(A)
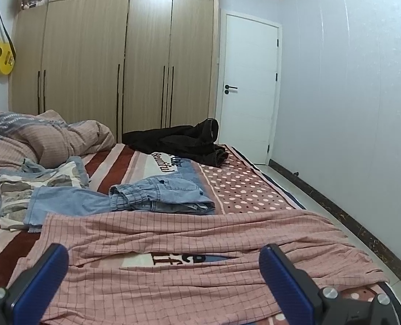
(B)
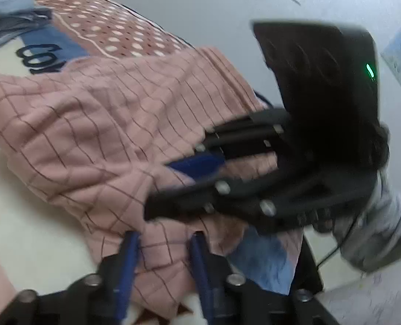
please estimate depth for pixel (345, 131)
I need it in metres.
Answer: 0.11 metres.
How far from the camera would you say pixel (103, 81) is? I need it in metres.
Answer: 0.18 metres.
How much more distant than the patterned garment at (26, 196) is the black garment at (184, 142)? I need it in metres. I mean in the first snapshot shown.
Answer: 0.64 metres.
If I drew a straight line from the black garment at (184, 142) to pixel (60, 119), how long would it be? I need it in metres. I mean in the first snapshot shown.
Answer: 0.80 metres.
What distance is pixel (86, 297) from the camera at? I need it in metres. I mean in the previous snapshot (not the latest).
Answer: 0.28 metres.
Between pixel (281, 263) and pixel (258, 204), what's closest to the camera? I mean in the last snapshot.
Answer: Pixel (258, 204).
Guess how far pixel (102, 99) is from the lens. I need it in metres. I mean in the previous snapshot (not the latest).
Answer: 1.93 metres.
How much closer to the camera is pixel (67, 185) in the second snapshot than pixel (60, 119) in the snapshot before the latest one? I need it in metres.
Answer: 1.08 metres.
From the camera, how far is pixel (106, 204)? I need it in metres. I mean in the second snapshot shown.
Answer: 0.11 metres.
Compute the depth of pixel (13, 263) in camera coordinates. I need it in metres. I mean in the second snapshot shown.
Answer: 0.09 metres.
